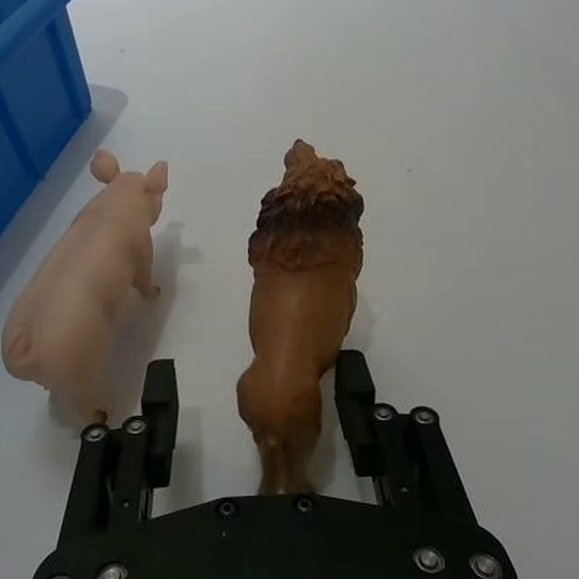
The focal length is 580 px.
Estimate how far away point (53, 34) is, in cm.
25.4
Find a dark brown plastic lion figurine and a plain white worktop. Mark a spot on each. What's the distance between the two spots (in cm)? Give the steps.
Dark brown plastic lion figurine: at (304, 302), depth ≈ 15.5 cm
Plain white worktop: at (505, 98), depth ≈ 29.2 cm
Difference across the image ≈ 14.7 cm
Depth difference = 29.2 − 15.5 = 13.7 cm
Total distance = √(difference across the image² + depth difference²) = √(14.7² + 13.7²) = 20.1 cm
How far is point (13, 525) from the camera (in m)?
0.171
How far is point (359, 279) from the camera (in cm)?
22.4
